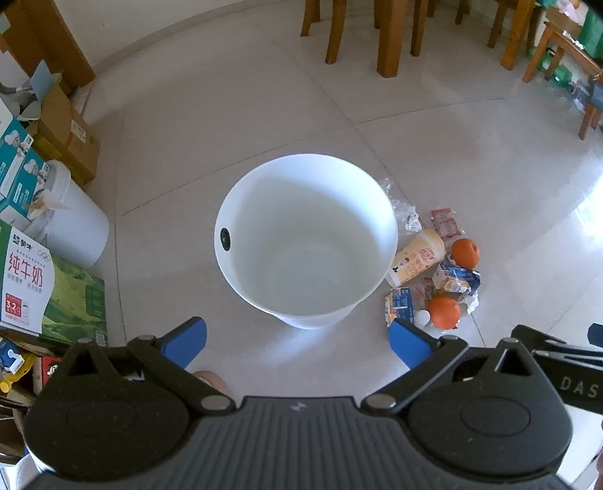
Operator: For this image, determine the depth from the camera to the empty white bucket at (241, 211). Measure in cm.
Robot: 38.8
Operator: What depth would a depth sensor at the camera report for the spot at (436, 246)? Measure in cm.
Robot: 52.1
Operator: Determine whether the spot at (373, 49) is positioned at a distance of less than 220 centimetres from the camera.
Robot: Yes
